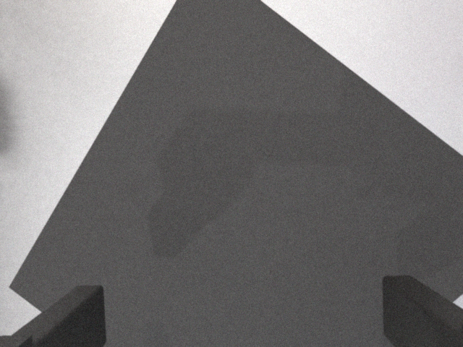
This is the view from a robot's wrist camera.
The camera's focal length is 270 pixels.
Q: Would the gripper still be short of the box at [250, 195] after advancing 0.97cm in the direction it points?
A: Yes
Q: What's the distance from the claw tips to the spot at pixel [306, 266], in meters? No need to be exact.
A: Around 0.04m, I'd say.
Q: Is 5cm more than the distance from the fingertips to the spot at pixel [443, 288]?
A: No
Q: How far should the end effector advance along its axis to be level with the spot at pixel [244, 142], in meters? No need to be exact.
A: About 0.02m, forward only.
